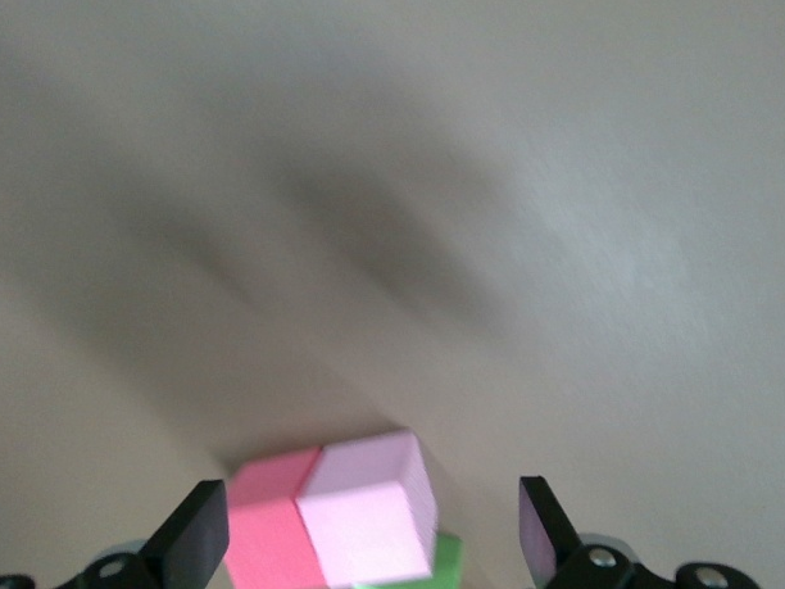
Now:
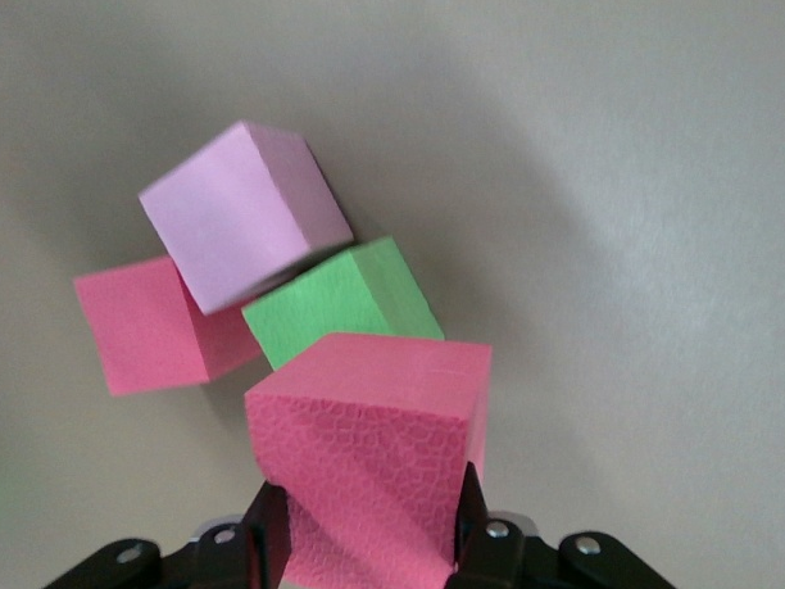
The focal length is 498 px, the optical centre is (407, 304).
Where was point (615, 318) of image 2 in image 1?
[624, 471]
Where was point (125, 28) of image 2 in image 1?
[189, 281]
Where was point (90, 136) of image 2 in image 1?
[165, 365]
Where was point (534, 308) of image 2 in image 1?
[561, 469]
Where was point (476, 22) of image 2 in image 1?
[491, 267]
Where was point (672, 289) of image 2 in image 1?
[664, 447]
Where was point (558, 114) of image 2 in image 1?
[563, 331]
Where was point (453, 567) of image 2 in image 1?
on the gripper
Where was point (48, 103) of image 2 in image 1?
[123, 341]
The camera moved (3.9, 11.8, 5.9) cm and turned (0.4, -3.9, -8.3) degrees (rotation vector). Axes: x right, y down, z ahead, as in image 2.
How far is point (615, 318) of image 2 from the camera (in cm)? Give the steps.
In image 1: (624, 471)
Lens distortion: small
With the camera's turn undone = (624, 471) rotated by (-0.4, 3.9, 8.3) degrees = (638, 513)
Disparity in y = 513 - 318 = 195 px
Pixels from centre = 513 - 304 = 209 px
Depth = (focal length * move down - pixels from centre * move ahead) / disparity = (498 * 11.8 - 209 * 5.9) / 195 = (5876.4 - 1233.1) / 195 = 4643.3 / 195 = 23.8 cm
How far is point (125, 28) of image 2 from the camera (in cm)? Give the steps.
In image 1: (189, 281)
Lens distortion: small
With the camera's turn undone = (189, 281) rotated by (-0.4, 3.9, 8.3) degrees = (233, 257)
Disparity in y = 257 - 28 = 229 px
Pixels from centre = 257 - 304 = -47 px
Depth = (focal length * move down - pixels from centre * move ahead) / disparity = (498 * 11.8 - (-47) * 5.9) / 229 = (5876.4 - (-277.3)) / 229 = 6153.7 / 229 = 26.9 cm
